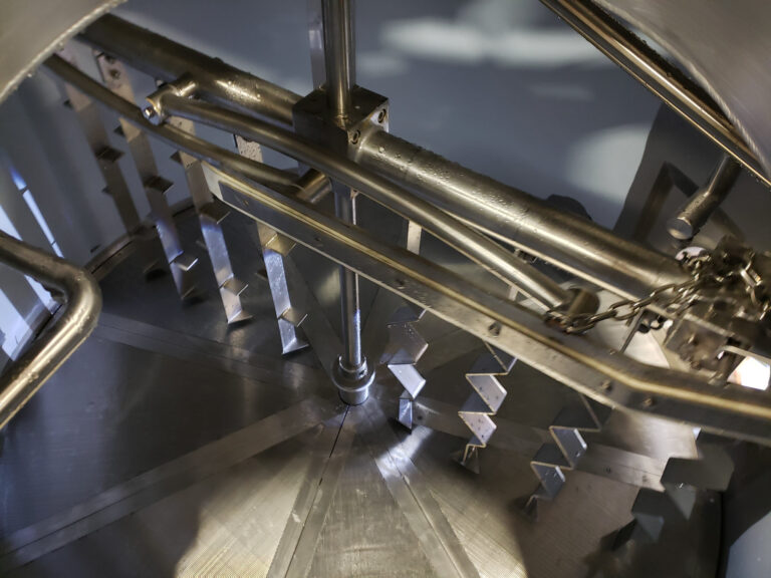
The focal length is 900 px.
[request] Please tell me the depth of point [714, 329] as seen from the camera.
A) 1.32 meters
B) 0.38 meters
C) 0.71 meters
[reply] A
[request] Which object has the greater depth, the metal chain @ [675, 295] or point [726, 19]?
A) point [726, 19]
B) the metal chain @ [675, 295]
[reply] B
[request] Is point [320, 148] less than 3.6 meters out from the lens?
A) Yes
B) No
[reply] A
